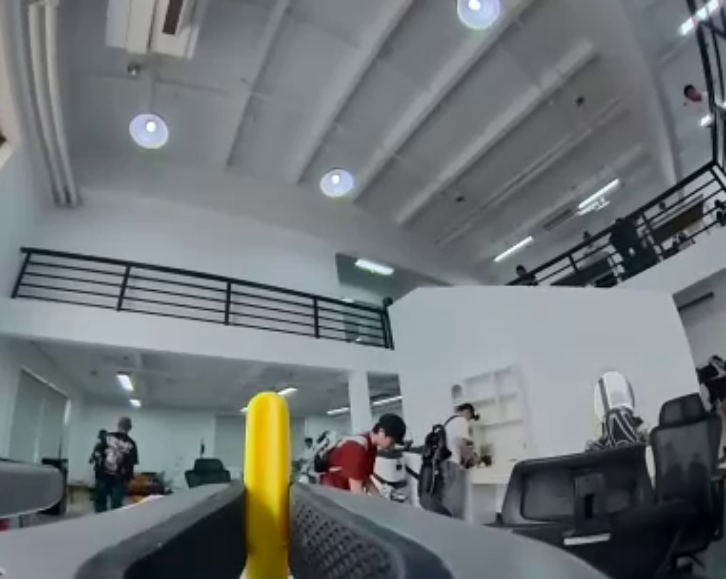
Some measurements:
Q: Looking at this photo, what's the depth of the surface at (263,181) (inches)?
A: 207.5 in
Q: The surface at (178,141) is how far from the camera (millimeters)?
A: 4046 mm
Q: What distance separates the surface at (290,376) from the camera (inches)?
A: 187.4 in
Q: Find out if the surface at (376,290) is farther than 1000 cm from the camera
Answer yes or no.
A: No
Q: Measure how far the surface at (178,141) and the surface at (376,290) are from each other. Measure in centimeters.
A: 565.0 cm
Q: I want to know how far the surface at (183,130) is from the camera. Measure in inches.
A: 154.8 in
